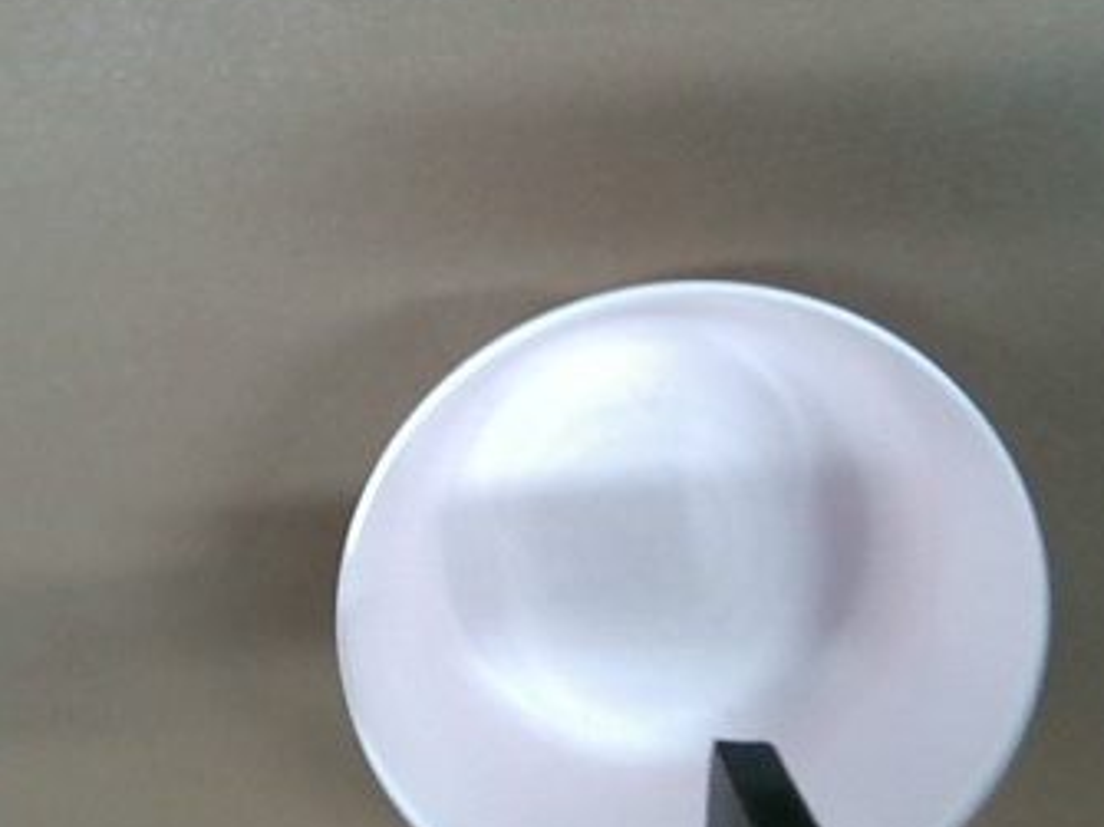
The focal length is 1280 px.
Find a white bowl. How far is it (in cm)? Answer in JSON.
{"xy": [690, 515], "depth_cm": 26.3}
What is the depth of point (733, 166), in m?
0.255
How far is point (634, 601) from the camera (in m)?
0.266
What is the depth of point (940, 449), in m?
0.239
